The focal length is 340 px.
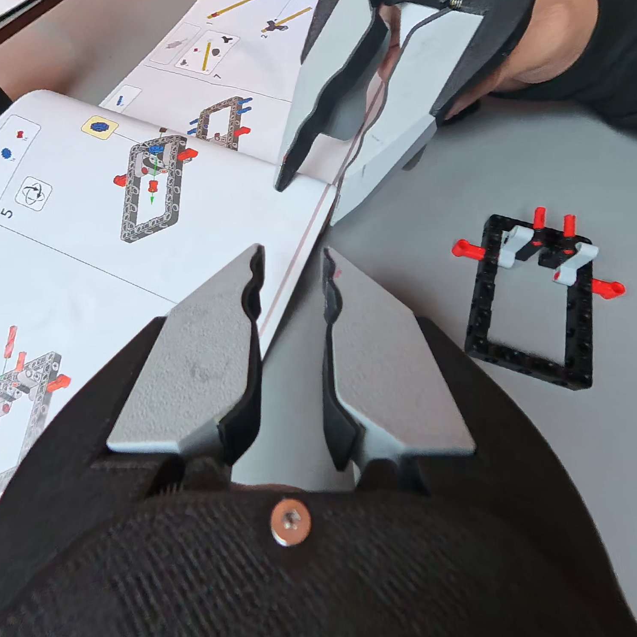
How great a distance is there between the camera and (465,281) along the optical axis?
20.0cm

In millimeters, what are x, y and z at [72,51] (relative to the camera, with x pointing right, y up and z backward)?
(-209, 227, -252)

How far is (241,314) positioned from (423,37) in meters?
0.146

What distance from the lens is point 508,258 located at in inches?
7.79

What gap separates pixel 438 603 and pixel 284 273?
149 millimetres

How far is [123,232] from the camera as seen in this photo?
0.176m

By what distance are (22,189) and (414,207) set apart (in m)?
0.230

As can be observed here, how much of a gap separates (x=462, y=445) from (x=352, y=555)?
0.030 m

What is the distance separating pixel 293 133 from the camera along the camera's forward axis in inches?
6.64

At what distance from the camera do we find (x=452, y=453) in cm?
6.8

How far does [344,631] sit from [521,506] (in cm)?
3.4

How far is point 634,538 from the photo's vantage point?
165mm

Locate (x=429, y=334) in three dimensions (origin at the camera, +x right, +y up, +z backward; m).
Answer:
(0.028, -0.003, -0.092)

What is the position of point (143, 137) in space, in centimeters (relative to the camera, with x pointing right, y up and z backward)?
(-10.2, 10.6, -18.1)

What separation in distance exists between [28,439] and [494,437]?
0.194m

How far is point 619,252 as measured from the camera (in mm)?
210

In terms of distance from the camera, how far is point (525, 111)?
24.5cm

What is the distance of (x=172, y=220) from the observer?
178 millimetres
